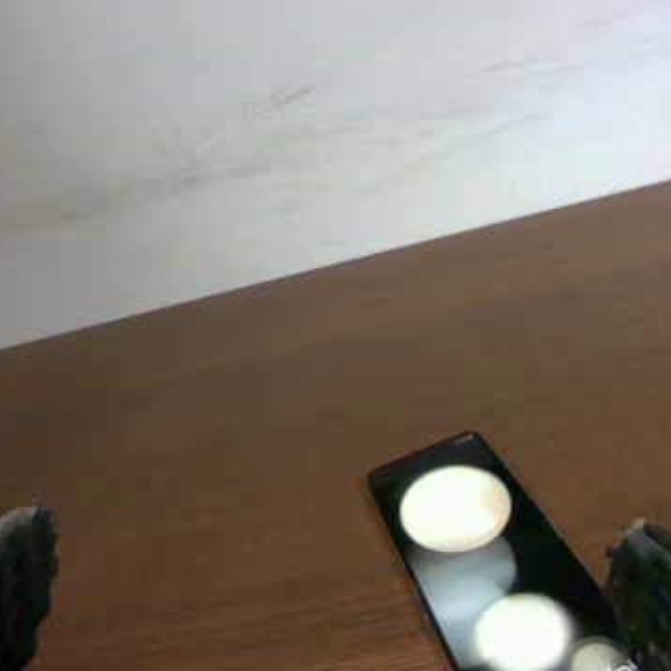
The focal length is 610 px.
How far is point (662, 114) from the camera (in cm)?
55.9
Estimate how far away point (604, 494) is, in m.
0.300
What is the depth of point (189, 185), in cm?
59.4
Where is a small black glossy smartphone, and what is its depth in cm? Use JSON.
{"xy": [520, 614], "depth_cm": 25.8}
